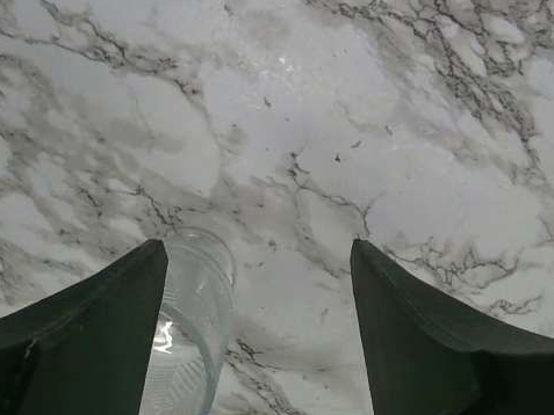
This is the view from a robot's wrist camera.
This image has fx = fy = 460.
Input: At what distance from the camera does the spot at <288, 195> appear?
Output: Approximately 0.264 metres
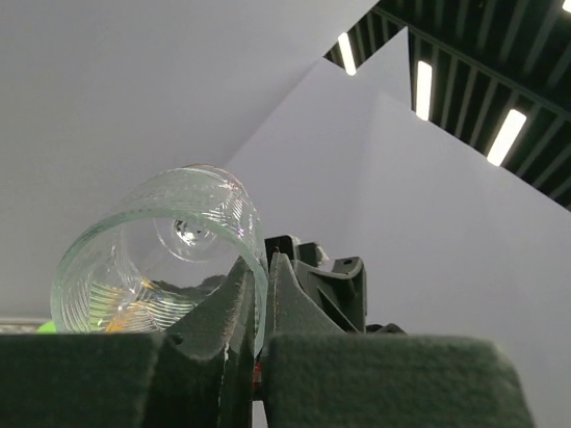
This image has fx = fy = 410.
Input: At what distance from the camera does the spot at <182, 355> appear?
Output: Approximately 0.041 metres
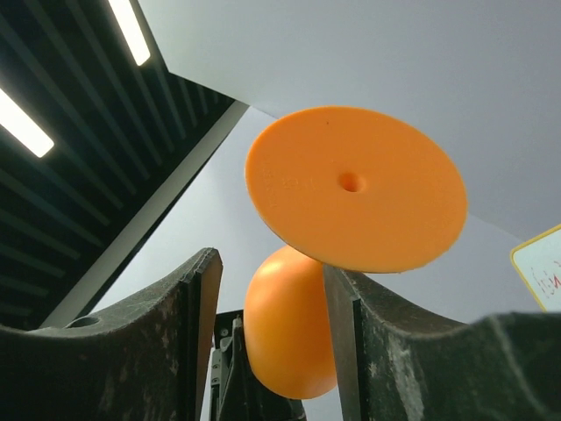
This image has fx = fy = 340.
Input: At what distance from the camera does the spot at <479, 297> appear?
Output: Approximately 0.750 metres
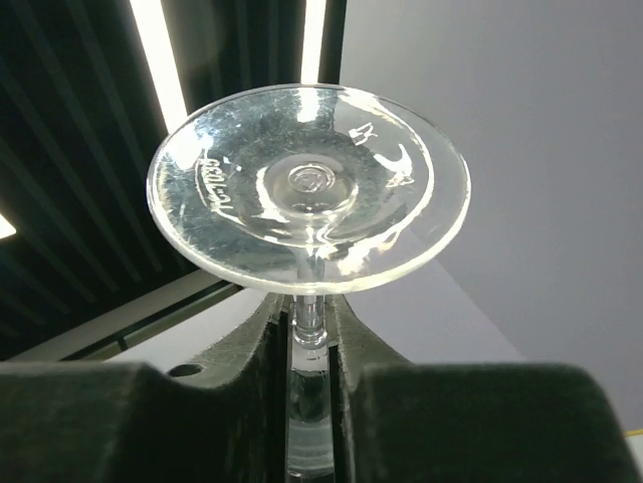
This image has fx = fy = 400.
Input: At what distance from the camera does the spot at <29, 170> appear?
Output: Approximately 1.745 metres
